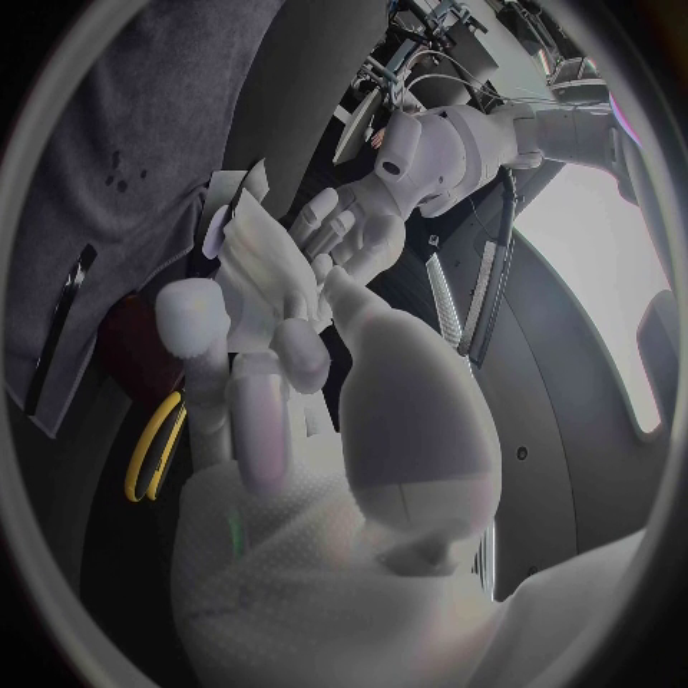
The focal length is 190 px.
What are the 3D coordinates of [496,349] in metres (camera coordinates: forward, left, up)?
(1.157, -1.183, -0.030)

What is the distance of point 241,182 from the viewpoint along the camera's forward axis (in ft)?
0.85

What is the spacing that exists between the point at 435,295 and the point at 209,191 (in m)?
2.09

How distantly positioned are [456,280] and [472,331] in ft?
4.72

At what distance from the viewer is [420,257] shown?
2.20 metres

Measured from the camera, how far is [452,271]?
181.3 cm

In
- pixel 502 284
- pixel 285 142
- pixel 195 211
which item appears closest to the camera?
pixel 195 211

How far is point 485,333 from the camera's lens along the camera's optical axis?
0.54 metres

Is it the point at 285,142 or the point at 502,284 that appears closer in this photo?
the point at 285,142

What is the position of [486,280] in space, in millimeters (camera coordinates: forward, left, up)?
(544, -518, 179)

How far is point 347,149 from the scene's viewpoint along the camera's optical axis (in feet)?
3.95

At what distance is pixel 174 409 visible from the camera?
0.445 ft

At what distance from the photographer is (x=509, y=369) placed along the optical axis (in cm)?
102.5

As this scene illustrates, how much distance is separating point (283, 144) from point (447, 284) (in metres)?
1.97

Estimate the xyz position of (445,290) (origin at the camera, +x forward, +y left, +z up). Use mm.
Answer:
(1792, -1102, 447)

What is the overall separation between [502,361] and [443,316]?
0.71 metres

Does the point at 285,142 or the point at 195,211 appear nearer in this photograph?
the point at 195,211

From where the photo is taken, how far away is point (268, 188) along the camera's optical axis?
37.1 centimetres

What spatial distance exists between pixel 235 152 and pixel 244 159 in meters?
0.03

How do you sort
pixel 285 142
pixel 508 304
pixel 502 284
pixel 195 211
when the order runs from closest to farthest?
pixel 195 211 → pixel 285 142 → pixel 502 284 → pixel 508 304

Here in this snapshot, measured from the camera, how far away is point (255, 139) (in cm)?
22.8

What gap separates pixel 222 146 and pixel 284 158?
236 mm
